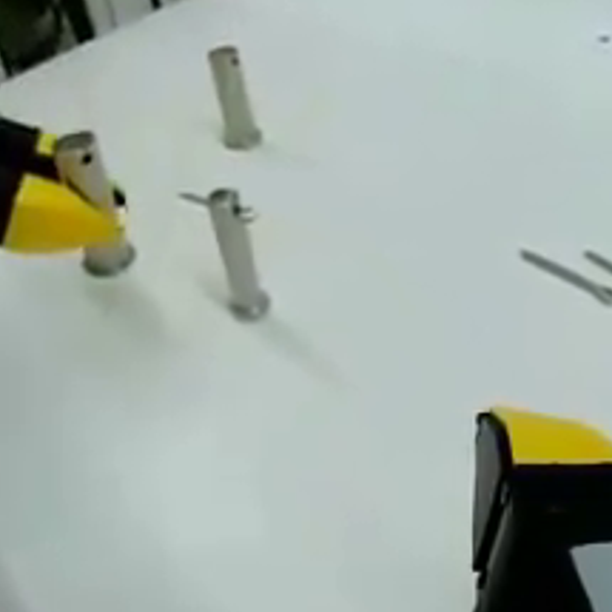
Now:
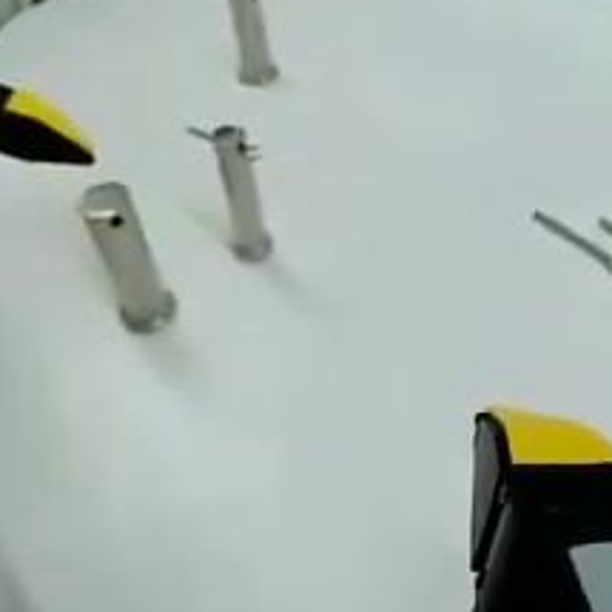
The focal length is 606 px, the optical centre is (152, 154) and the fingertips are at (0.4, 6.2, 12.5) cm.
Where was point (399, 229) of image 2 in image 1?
[390, 278]
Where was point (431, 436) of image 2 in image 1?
[425, 471]
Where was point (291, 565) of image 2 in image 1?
[302, 599]
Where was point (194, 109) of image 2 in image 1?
[183, 175]
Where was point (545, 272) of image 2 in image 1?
[533, 305]
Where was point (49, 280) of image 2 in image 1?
[49, 341]
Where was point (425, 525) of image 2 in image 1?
[424, 554]
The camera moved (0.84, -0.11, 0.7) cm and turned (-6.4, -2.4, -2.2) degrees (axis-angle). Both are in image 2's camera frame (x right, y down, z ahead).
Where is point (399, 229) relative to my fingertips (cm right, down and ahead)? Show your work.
In image 1: (390, 278)
Lens distortion: large, but it has little effect on this depth
Corrected for the turn = (390, 278) rotated by (6.4, 2.4, 2.2) degrees = (412, 220)
Parallax in x = 412 - 399 = 13 px
Pixels from centre = 412 - 152 = 260 px
Depth = (focal length × move right - pixels from centre × move ahead) / parallax = (606 × 0.84 - 260 × 0.7) / 13 = (509.04 - 182) / 13 = 327.04 / 13 = 25.2 cm
Right of the camera ≈ 11.0 cm
Down from the camera ≈ 3.3 cm
Offset = (right, down, depth) - fingertips = (11.0, 3.3, 25.2) - (0.4, 6.2, 12.5) = (10.6, -2.9, 12.7) cm
Between the fingers? no
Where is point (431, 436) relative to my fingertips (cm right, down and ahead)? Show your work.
In image 1: (425, 471)
Lens distortion: too large to triangulate
Estimated depth ≈ 17.0 cm
Right of the camera ≈ 9.2 cm
Down from the camera ≈ 9.4 cm
Offset = (right, down, depth) - fingertips = (9.2, 9.4, 17.0) - (0.4, 6.2, 12.5) = (8.8, 3.2, 4.5) cm
Between the fingers? no
